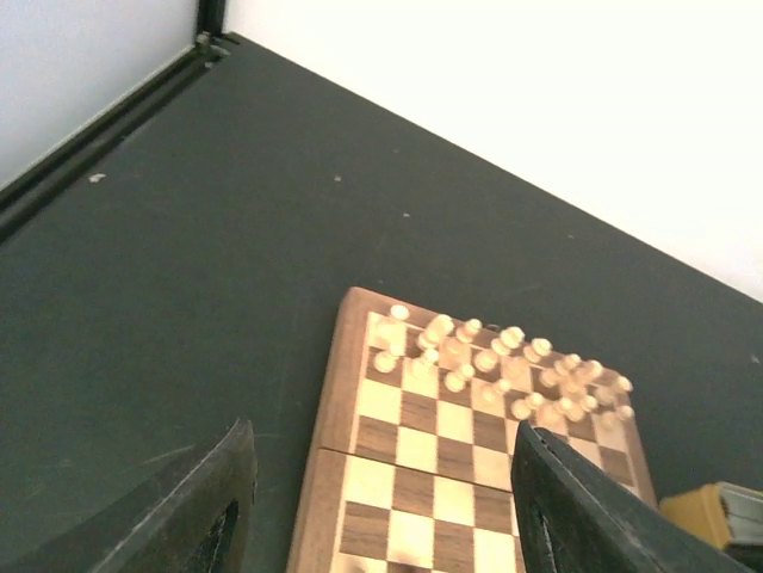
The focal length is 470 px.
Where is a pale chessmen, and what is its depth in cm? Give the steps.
Position in the image: (385, 361)
Endpoints: (376, 370), (401, 345)
Span in pixels = √((401 − 376)² + (370 − 345)²) = 35 px
Actual span ≈ 2.8 cm
Depth = focal length × actual span ÷ span in pixels = 470 × 2.8 ÷ 35 = 37.6 cm
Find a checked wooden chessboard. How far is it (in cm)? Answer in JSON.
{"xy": [407, 486], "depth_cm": 31.5}
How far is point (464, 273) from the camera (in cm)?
50.1
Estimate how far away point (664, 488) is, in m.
0.429
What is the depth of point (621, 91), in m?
0.584
